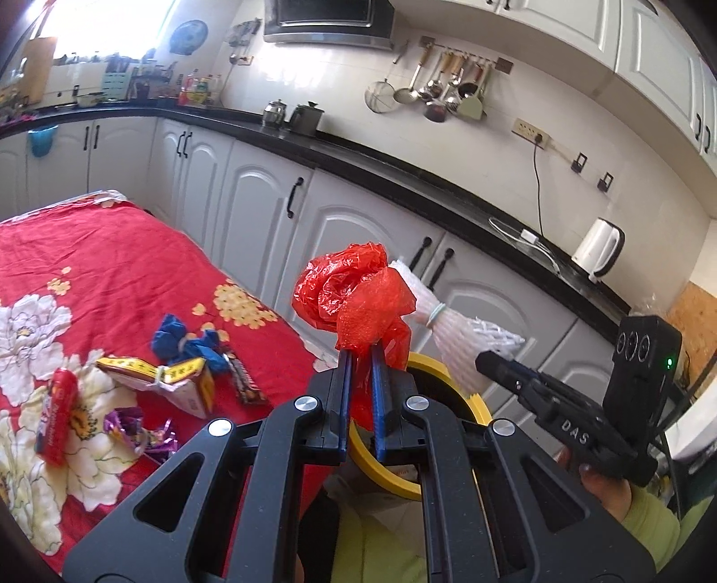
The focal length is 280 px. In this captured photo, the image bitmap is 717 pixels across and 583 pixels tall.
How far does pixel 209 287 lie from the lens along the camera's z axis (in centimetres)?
33.5

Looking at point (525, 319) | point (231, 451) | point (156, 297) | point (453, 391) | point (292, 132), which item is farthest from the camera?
point (292, 132)

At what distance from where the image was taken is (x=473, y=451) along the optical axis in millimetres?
62

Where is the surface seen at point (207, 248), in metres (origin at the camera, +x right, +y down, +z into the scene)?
(-0.651, -0.163, 1.063)

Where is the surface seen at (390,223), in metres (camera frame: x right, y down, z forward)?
(0.081, -0.152, 0.663)

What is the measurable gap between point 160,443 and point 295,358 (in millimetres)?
181

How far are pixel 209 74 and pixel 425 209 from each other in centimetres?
204.5

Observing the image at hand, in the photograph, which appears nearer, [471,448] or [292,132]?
[471,448]

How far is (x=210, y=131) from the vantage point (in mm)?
871

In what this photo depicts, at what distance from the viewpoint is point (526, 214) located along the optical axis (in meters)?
0.95

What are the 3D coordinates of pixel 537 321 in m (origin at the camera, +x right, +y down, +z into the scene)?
(0.426, 0.085, 0.554)

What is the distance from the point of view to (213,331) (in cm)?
27.0

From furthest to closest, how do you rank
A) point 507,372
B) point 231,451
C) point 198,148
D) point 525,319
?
1. point 198,148
2. point 525,319
3. point 507,372
4. point 231,451

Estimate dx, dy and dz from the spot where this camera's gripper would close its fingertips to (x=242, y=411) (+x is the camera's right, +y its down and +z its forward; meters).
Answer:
(-0.110, 0.085, 0.096)

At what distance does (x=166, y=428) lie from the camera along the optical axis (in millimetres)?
166

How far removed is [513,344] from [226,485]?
209 millimetres

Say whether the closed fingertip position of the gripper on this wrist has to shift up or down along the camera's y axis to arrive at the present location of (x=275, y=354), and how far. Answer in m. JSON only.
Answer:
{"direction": "down", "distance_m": 0.043}

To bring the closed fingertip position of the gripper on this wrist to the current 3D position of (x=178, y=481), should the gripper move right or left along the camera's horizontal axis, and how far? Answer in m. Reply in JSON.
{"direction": "left", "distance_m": 0.044}

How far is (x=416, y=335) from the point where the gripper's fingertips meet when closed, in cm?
61.8

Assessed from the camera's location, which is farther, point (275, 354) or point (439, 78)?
point (439, 78)

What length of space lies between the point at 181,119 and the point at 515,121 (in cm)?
148.6

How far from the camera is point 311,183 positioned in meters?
0.73

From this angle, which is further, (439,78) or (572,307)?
(439,78)

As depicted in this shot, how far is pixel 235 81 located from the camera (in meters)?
1.39

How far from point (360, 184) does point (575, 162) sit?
0.91 m

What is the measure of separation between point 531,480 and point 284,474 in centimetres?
6.2

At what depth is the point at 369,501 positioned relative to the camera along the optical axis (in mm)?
341
